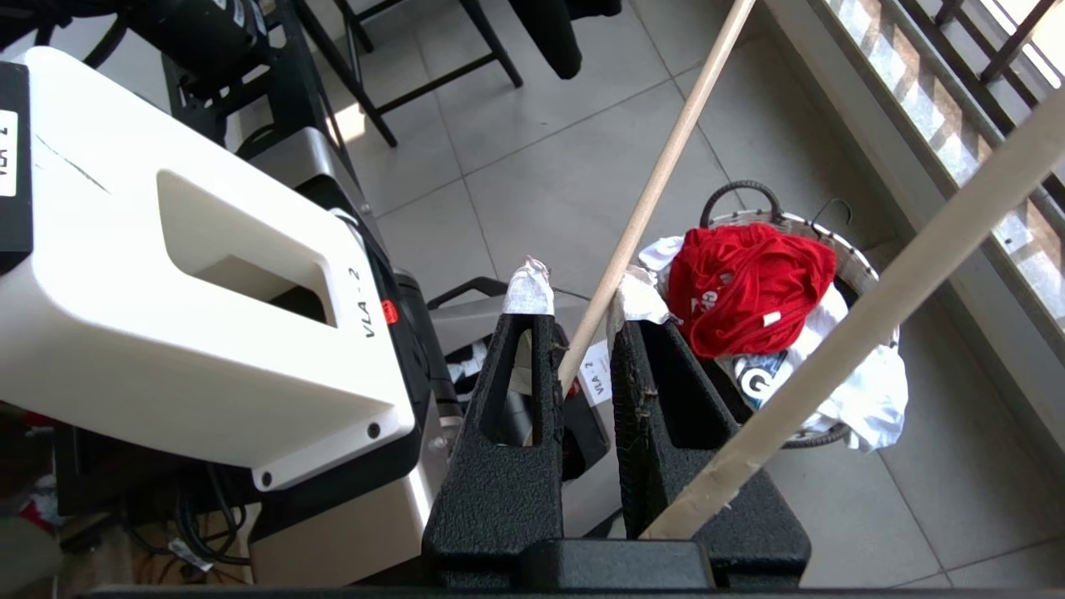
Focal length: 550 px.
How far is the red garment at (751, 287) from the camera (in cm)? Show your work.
Real span ≈ 20.1 cm
Endpoints: (747, 225), (757, 354)
Apparent span = √((757 - 747)² + (354 - 225)²) = 129 px
Distance from the camera = focal length · real span / apparent span = 550 · 20.1 / 129 = 85.7 cm
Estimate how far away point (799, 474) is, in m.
1.118
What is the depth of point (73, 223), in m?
0.221
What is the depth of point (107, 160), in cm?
25.3
